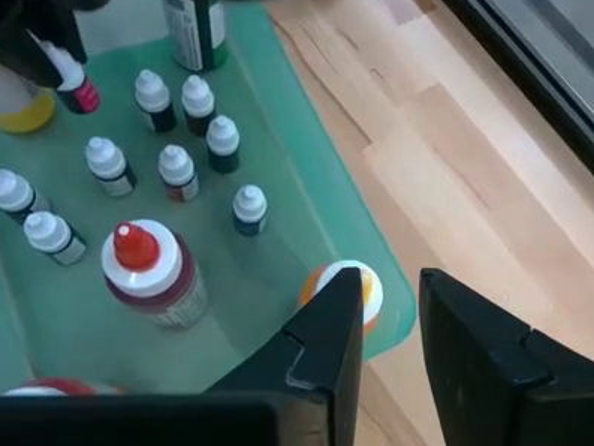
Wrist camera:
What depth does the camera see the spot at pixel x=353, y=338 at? Approximately 0.077 m.
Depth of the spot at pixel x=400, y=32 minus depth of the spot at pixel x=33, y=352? 0.090 m more distance.
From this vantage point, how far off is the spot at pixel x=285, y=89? I'd say 0.327 m.
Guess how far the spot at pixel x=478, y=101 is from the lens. I'd say 0.342 m.
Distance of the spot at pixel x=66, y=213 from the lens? I'd say 0.291 m.
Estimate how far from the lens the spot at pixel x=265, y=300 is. 0.283 m from the camera.
